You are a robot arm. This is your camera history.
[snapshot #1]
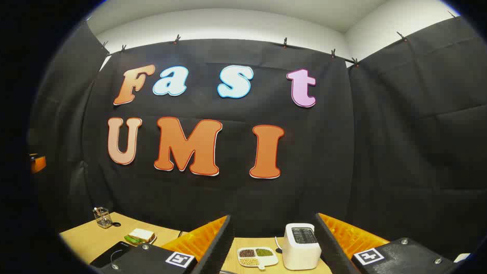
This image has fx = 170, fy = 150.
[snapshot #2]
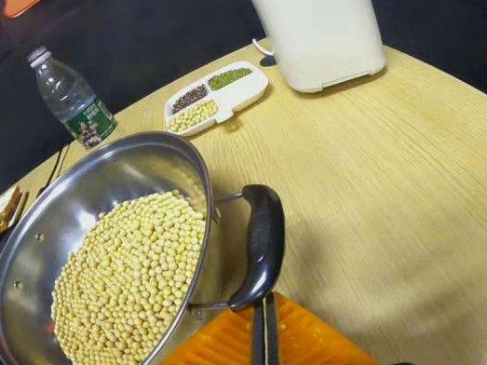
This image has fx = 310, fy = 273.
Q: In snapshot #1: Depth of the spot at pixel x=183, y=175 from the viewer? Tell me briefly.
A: 78.2 centimeters from the camera.
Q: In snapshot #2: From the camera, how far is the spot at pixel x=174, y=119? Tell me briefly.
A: Roughly 38.7 centimeters from the viewpoint.
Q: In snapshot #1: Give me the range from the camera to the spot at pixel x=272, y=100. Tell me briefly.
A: About 88.4 centimeters from the camera.
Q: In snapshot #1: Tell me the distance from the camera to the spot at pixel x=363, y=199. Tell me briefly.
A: The spot at pixel x=363, y=199 sits about 69.6 centimeters away.
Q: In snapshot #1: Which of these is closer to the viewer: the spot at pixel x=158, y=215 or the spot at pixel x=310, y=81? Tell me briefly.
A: The spot at pixel x=158, y=215.
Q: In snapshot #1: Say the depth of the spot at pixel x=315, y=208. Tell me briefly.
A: I'd say 78.3 centimeters.
